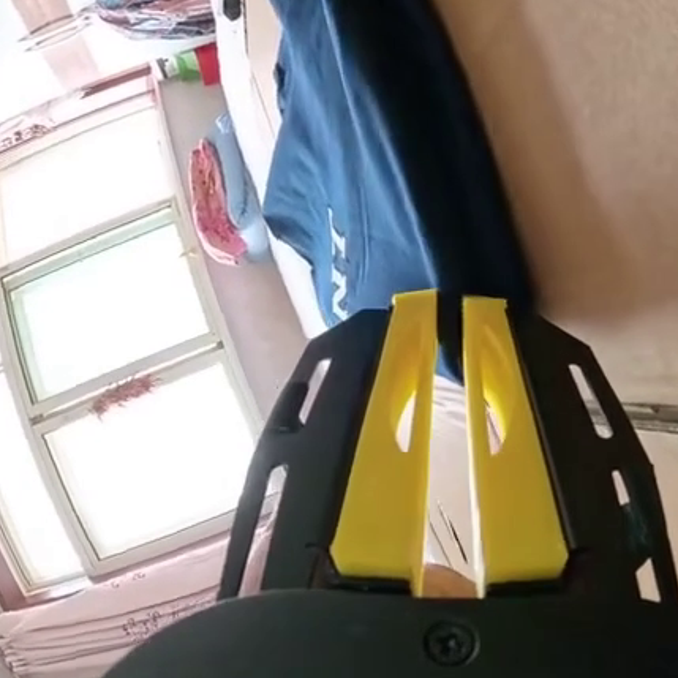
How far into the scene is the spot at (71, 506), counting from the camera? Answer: about 10.9 ft
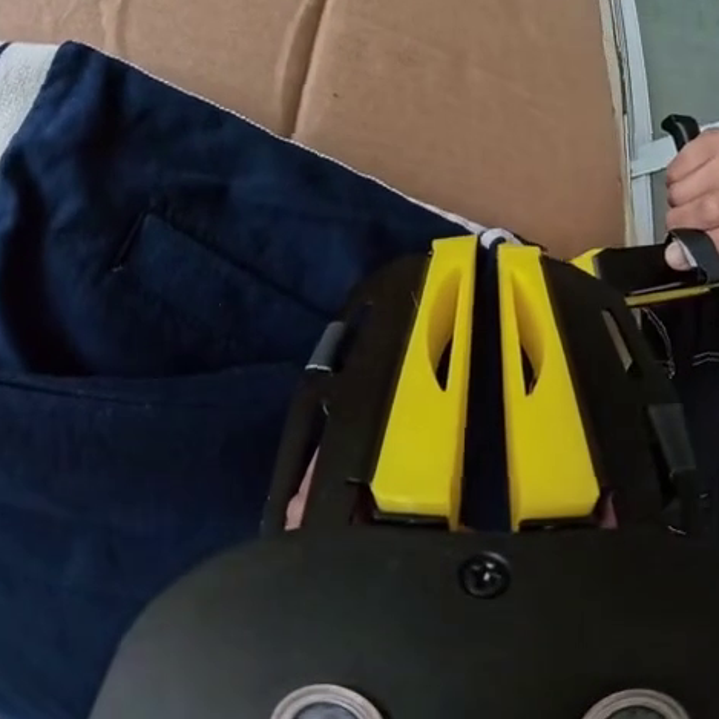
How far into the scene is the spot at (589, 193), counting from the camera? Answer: about 1.0 ft
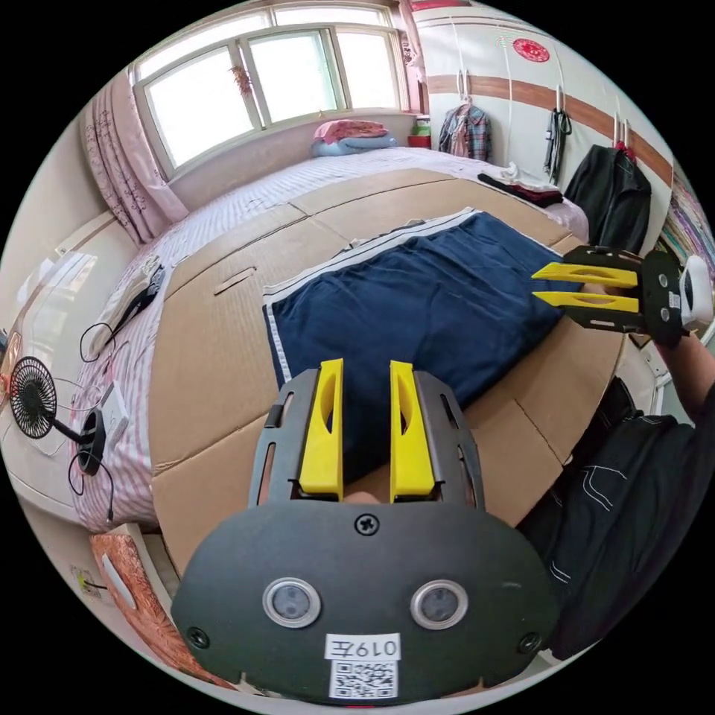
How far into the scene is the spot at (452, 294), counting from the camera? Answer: about 1.1 ft
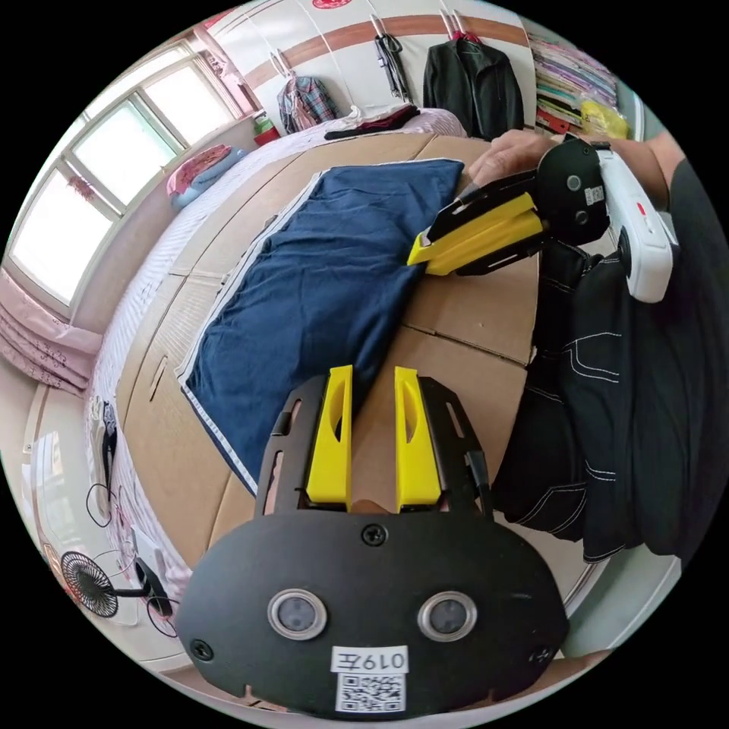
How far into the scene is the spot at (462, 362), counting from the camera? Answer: about 0.8 ft
